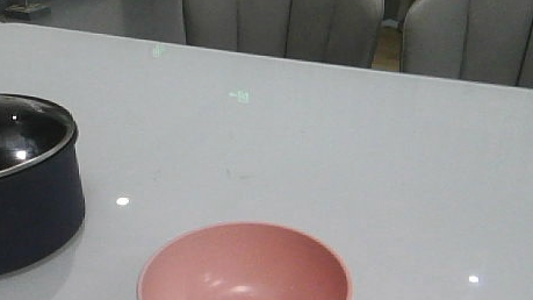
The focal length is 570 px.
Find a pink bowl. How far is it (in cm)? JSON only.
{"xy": [259, 283], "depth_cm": 42.3}
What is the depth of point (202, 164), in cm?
62.2
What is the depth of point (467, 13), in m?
1.17
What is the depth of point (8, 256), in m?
0.45
